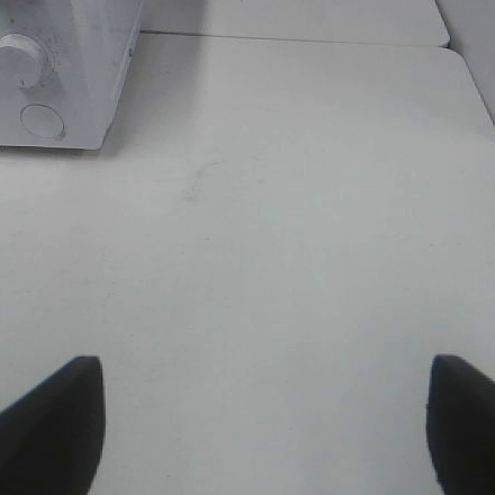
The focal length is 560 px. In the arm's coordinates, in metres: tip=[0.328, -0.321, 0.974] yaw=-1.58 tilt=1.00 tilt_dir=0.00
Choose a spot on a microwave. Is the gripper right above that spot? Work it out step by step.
Microwave: pixel (33, 68)
Going straight down, the gripper lands: below the picture
Error right in the picture: about -0.175 m
Error up in the picture: about 0.322 m
Picture right, in the arm's axes = (cos(yaw), sin(yaw)) = (cos(-1.58), sin(-1.58)) = (-0.009, -1.000)
Picture up, in the arm's axes = (-sin(yaw), cos(yaw)) = (1.000, -0.009)
Move = error right * picture right + error up * picture up = -0.175 * (-0.009, -1.000) + 0.322 * (1.000, -0.009) = (0.324, 0.172) m
Target = tip + move = (0.328, -0.321) + (0.324, 0.172) = (0.652, -0.149) m
Length of the move = sqrt(0.324^2 + 0.172^2) = 0.367 m
Lined up (within 0.02 m)? 0.367 >= 0.02, so no
